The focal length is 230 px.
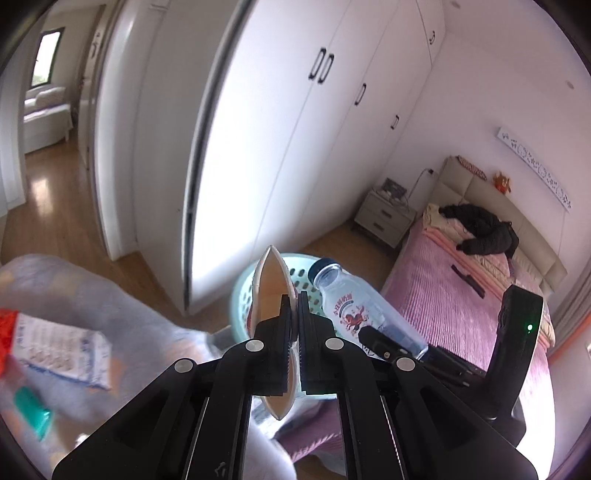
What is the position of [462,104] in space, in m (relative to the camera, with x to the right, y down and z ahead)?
(1.577, -1.321, 1.398)

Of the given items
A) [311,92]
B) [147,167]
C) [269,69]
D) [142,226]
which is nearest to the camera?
[269,69]

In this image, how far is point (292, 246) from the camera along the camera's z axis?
1.453 m

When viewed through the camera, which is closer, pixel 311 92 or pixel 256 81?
pixel 256 81

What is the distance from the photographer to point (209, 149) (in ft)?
1.608

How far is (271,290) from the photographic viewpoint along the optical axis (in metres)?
0.123

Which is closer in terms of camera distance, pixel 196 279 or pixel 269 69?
pixel 269 69

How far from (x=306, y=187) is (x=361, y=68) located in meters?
0.634

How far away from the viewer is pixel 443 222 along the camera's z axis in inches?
54.15

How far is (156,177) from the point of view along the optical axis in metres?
0.666

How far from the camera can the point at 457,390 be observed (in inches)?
3.39

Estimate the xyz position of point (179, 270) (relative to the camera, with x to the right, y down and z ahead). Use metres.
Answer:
(-0.426, 0.096, 0.757)

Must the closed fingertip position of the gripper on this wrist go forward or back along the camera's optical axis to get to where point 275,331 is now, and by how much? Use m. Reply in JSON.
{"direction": "back", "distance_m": 0.043}

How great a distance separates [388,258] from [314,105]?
1610 mm

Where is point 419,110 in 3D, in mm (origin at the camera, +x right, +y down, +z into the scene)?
(1196, -1293, 1684)

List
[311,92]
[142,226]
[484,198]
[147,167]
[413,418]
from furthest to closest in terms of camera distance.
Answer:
[484,198] → [142,226] → [147,167] → [311,92] → [413,418]

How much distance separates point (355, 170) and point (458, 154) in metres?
1.153

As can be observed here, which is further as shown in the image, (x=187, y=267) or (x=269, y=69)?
(x=187, y=267)

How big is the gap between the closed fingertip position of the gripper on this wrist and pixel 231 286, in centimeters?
101.4

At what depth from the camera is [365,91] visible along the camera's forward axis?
2.923 ft

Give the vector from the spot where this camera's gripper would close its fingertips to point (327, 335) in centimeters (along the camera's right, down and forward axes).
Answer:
(1.3, 0.2, -4.4)

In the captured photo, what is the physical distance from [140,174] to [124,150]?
163 millimetres

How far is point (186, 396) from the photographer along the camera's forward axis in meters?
0.053

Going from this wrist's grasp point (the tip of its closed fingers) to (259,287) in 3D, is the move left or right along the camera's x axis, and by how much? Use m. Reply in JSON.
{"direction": "left", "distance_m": 0.020}

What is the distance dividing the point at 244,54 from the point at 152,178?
559 mm

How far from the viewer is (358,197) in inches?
78.55

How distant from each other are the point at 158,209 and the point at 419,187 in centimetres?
213.9
